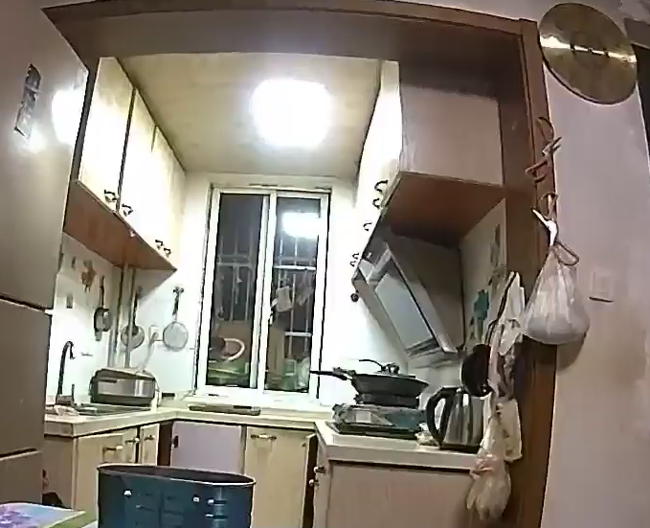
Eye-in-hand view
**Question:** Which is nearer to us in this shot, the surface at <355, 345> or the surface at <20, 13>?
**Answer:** surface at <20, 13>

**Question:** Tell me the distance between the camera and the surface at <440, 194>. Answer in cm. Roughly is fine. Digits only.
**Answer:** 206

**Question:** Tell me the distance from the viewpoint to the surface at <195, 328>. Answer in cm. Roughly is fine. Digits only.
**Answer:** 364

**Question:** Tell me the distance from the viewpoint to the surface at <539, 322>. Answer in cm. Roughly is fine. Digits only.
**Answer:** 146

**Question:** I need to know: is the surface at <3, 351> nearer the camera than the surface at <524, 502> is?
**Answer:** Yep.

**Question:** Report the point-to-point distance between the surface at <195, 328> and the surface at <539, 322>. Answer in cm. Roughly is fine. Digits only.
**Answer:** 259

